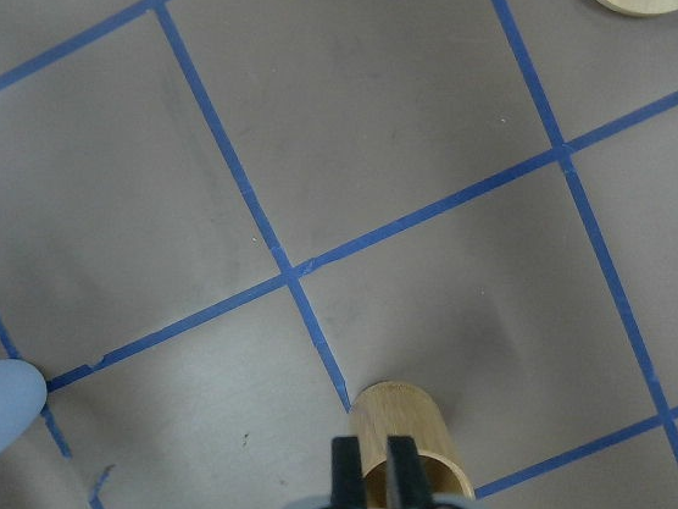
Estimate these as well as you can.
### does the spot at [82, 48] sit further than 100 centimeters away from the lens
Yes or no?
no

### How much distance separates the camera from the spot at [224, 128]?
44.8 centimeters from the camera.

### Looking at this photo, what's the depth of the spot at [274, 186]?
Looks like 45.3 centimeters.

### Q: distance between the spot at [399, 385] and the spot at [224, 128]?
About 25.1 centimeters, straight-line.

